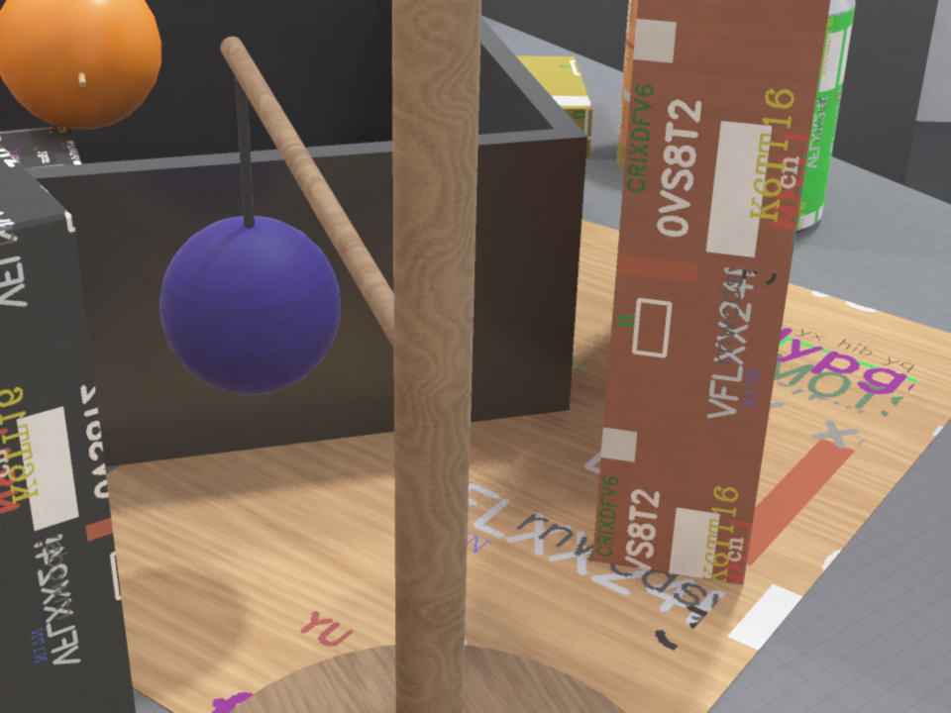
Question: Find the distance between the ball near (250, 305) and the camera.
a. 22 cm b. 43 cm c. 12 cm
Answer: b

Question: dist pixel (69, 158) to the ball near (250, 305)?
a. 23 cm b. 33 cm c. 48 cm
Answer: a

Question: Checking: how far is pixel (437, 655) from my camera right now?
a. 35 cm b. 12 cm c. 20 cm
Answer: a

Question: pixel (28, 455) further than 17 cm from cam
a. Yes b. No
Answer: a

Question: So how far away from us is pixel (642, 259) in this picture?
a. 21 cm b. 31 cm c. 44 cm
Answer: c

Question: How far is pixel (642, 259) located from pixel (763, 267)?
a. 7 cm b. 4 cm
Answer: b

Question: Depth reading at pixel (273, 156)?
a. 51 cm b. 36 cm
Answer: a

